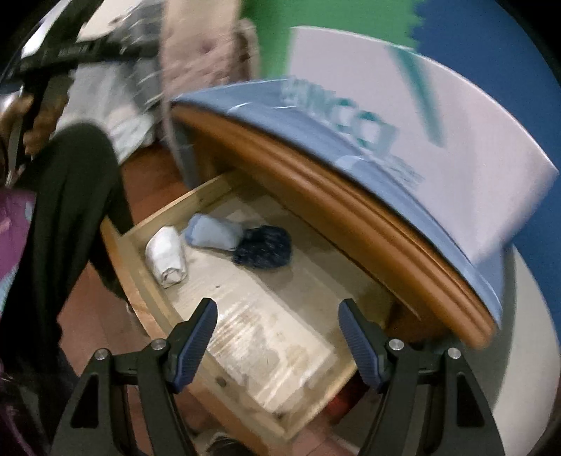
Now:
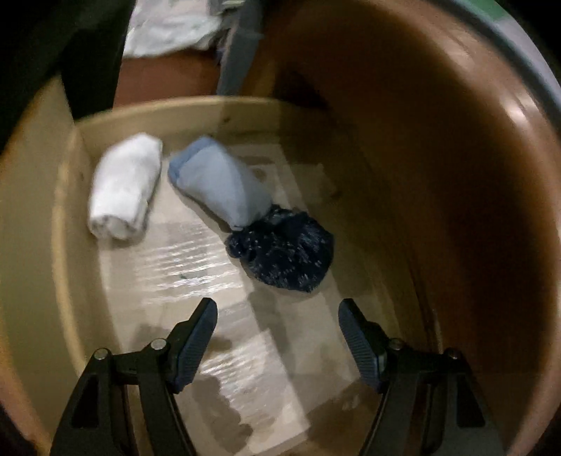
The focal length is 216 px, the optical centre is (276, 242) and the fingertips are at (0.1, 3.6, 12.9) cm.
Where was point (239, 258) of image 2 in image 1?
[241, 264]
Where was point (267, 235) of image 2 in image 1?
[248, 244]
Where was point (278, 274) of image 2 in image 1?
[261, 259]
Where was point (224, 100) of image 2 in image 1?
[195, 191]
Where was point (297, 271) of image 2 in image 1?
[270, 254]
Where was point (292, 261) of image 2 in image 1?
[265, 250]
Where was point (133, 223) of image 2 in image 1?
[181, 269]
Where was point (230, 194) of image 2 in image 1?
[221, 235]
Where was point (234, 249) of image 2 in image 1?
[237, 260]
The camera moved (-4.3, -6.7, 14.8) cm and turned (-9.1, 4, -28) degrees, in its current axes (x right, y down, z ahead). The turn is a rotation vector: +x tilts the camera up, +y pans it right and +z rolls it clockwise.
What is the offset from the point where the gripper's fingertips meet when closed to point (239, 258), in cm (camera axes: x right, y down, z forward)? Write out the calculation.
Same point in image 1: (241, 264)
Lens distortion: small
With the camera's turn undone = (241, 264) rotated by (9.1, -4, 28) degrees = (228, 208)
Shift in y = 208 − 258 = -50 px
Pixels from centre = 208 − 242 = -34 px
Depth = (focal length × move down − pixels from centre × move ahead) / shift = (216 × (-6.7) − (-34) × 14.8) / (-50) = (-1447.2 − (-503.2)) / (-50) = -944 / (-50) = 18.9 cm
Right of the camera = (x − centre x) × depth / focal length = (239 − 276) × 18.9 / 216 = -3.2 cm
Down from the camera = (y − centre y) × depth / focal length = (258 − 242) × 18.9 / 216 = 1.4 cm
From the fingertips = (right, down, depth) − fingertips = (-3.2, 1.4, 18.9) − (0.1, 3.6, 12.9) = (-3.3, -2.2, 6.0) cm
Between the fingers? no
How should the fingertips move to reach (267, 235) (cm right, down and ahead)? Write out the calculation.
Same point in image 1: (248, 244)
Lens distortion: small
With the camera's turn undone = (248, 244) rotated by (9.1, -4, 28) degrees = (243, 193)
Shift in y = 193 − 235 = -42 px
Pixels from centre = 193 − 242 = -49 px
Depth = (focal length × move down − pixels from centre × move ahead) / shift = (216 × (-6.7) − (-49) × 14.8) / (-42) = (-1447.2 − (-725.2)) / (-42) = -722 / (-42) = 17.2 cm
Right of the camera = (x − centre x) × depth / focal length = (267 − 276) × 17.2 / 216 = -0.7 cm
Down from the camera = (y − centre y) × depth / focal length = (235 − 242) × 17.2 / 216 = -0.6 cm
From the fingertips = (right, down, depth) − fingertips = (-0.7, -0.6, 17.2) − (0.1, 3.6, 12.9) = (-0.8, -4.2, 4.3) cm
Between the fingers? no
